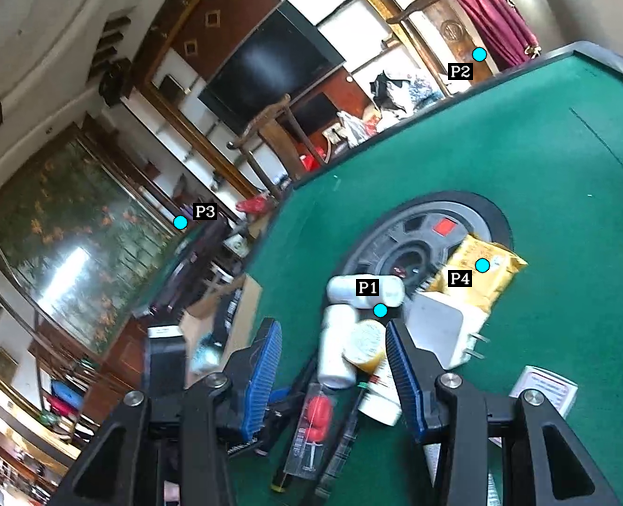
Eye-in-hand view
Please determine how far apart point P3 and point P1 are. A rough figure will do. approx 364 cm
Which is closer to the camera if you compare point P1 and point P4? Point P4 is nearer the lens.
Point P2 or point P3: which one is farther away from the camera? Point P3 sits farther back.
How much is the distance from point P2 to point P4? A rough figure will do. Roughly 111 cm in a straight line.
